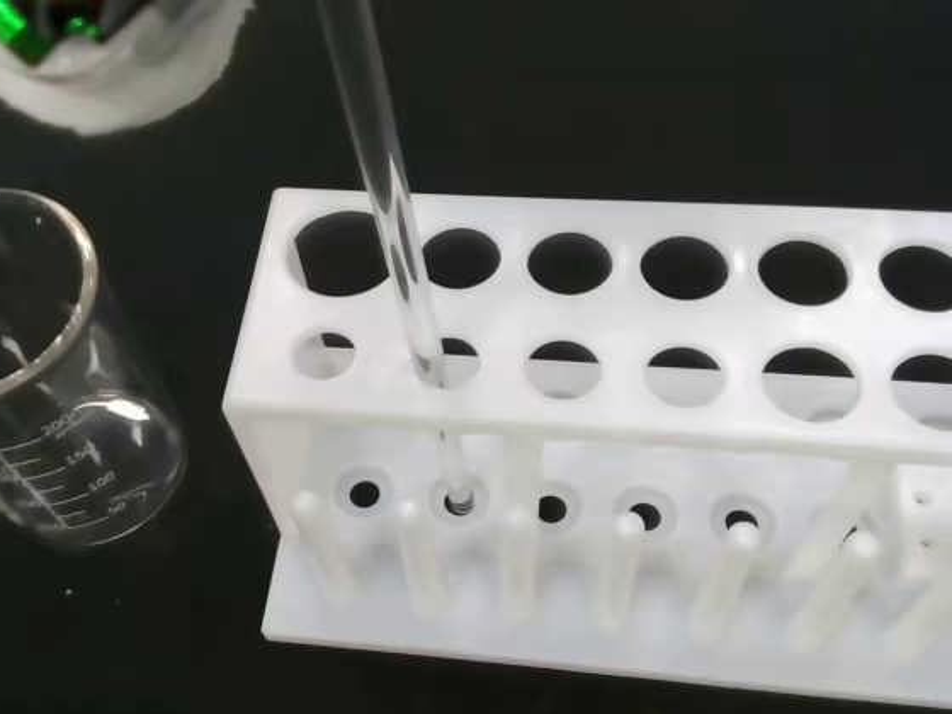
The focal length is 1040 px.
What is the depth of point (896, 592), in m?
0.297
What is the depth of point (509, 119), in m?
0.407
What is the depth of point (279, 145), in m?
0.410
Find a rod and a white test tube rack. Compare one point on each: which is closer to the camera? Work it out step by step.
Rod: at (383, 174), depth: about 19.8 cm
White test tube rack: at (667, 582), depth: about 30.5 cm
Comparison: 19.8 < 30.5
Answer: rod
